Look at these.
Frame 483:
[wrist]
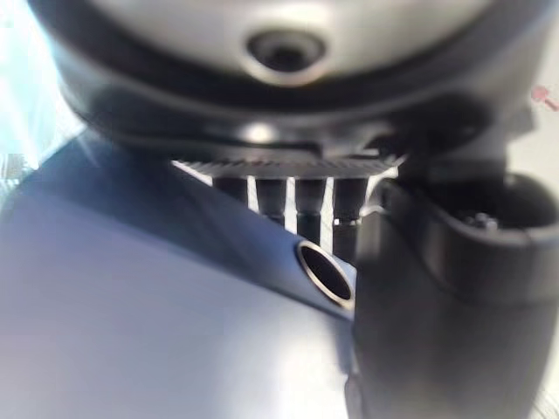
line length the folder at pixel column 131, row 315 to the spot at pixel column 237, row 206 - 4.4 cm.
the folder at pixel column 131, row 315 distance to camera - 6.2 cm.
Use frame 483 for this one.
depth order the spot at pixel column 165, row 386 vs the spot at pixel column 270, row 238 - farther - The spot at pixel column 270, row 238.
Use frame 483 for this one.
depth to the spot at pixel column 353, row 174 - 6.7 cm.
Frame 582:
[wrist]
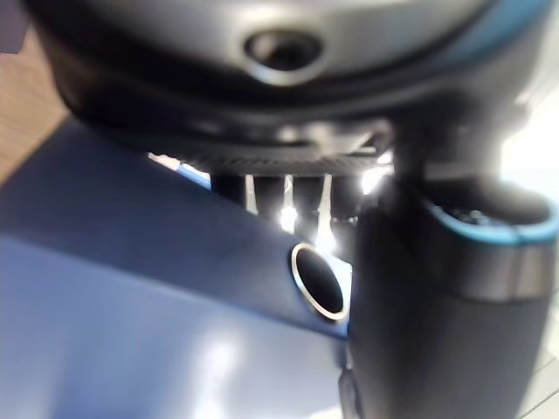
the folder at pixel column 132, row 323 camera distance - 5.9 cm.
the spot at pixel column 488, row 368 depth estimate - 4.7 cm.
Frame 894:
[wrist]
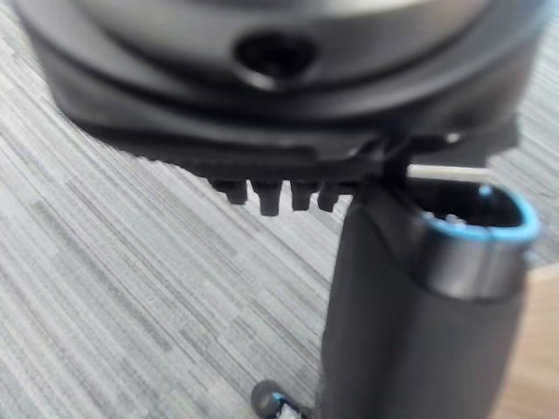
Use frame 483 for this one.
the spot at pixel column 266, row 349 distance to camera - 7.5 cm.
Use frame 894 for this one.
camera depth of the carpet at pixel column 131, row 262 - 54.2 cm.
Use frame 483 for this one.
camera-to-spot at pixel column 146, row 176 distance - 7.4 cm.
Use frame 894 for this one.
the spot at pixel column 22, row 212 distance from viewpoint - 54.9 cm.
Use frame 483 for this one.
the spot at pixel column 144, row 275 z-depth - 6.5 cm.
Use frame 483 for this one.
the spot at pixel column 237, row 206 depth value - 9.1 cm.
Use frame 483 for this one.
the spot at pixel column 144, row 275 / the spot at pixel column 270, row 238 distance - 4.0 cm.
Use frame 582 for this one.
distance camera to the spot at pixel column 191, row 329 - 6.6 cm.
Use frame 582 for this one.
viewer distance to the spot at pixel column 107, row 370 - 6.6 cm.
